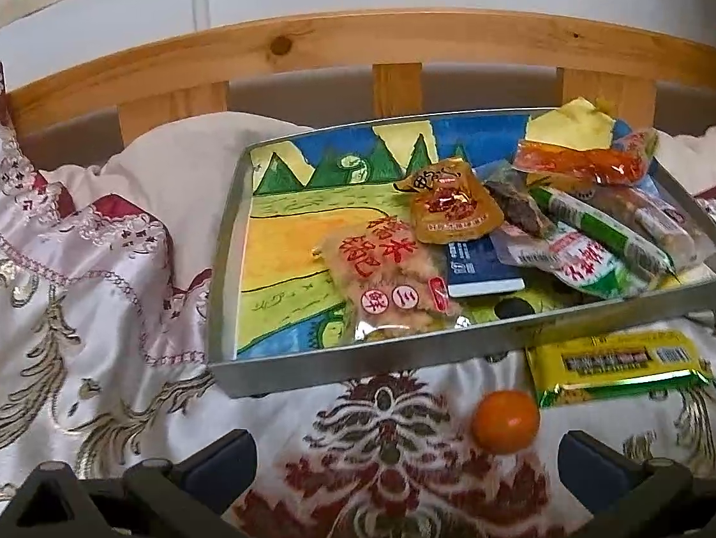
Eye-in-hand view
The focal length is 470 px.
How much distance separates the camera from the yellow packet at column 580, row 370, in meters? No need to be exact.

Around 0.25 m.

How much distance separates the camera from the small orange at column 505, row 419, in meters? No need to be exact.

Around 0.23 m.

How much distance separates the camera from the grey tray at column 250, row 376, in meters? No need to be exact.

Around 0.26 m.

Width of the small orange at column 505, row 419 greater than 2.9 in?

No.

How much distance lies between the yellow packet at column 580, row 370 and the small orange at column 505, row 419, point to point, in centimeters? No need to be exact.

Around 6 cm.

